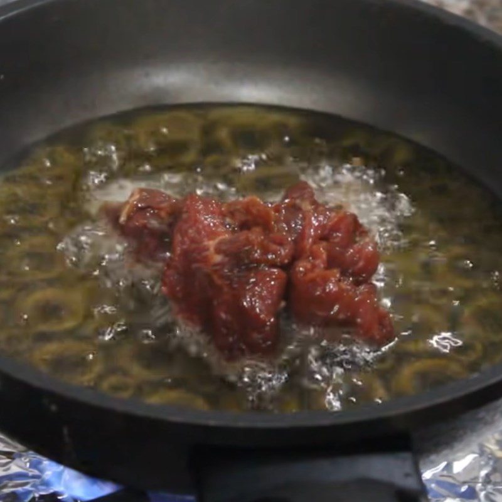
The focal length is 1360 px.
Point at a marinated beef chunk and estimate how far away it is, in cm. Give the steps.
Position in the image: (258, 265)
Edge pixels: (107, 214), (376, 292)
Apparent size = √((376 - 107)² + (292 - 214)²) = 280 px
Actual size ≈ 12.0 cm
Depth = focal length · actual size / apparent size = 1360 · 12.0 / 280 = 58.3 cm
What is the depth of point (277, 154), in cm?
71.5
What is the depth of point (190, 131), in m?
0.726
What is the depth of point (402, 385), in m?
0.582
